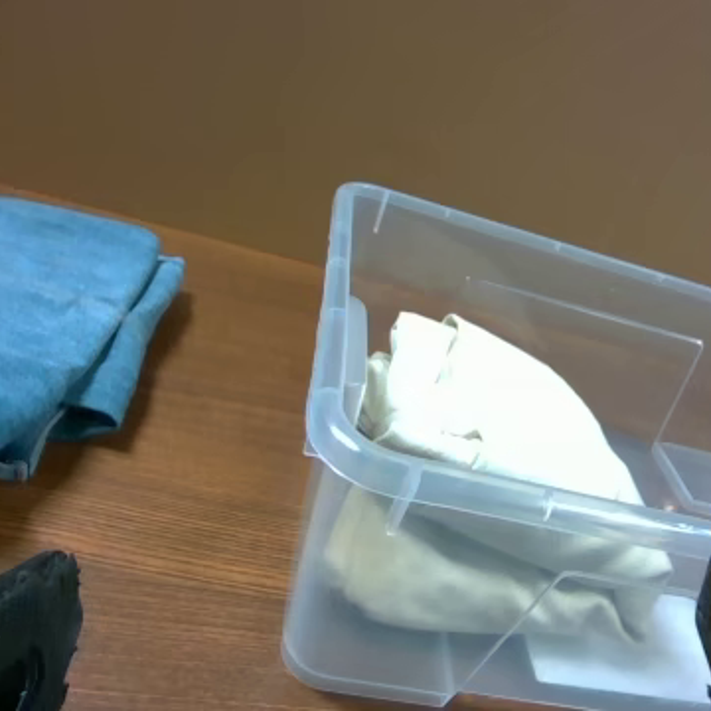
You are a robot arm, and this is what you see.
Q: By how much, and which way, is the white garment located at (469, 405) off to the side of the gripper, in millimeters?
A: Right by 38mm
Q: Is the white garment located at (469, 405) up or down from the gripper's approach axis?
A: Down
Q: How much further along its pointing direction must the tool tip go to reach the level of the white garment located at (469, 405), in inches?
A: 8.6in
